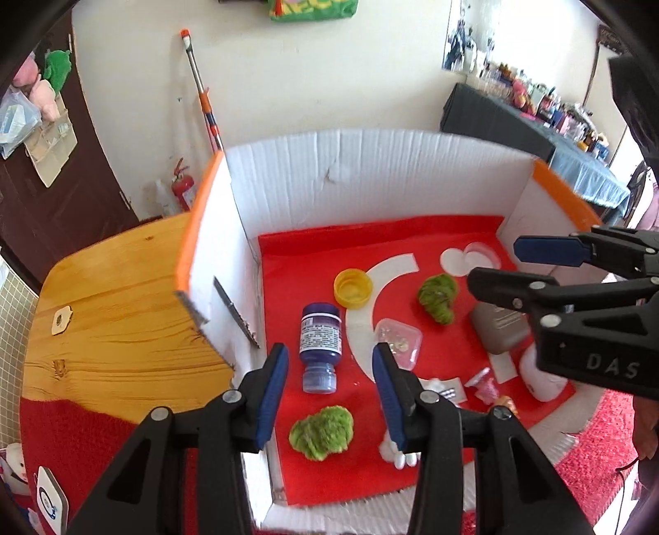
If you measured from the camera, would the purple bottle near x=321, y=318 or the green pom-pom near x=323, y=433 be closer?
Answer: The nearer one is the green pom-pom.
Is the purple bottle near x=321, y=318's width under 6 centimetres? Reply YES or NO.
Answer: YES
